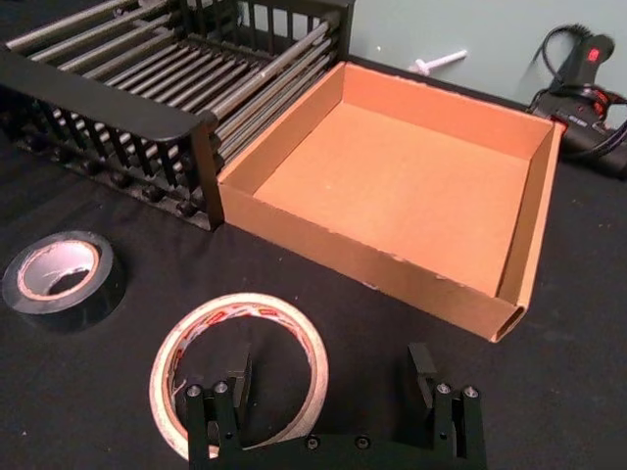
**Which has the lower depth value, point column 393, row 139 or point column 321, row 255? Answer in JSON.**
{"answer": "point column 321, row 255"}

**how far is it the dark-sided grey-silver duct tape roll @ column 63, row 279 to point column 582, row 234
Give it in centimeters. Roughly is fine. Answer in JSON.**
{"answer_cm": 37}

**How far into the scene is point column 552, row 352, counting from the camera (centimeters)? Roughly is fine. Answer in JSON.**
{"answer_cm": 22}

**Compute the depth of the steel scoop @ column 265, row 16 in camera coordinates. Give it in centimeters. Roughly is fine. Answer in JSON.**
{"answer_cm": null}

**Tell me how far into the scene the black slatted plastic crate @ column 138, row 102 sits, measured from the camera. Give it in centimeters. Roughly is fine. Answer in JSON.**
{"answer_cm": 23}

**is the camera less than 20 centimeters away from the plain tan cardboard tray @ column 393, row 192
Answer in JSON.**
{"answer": false}

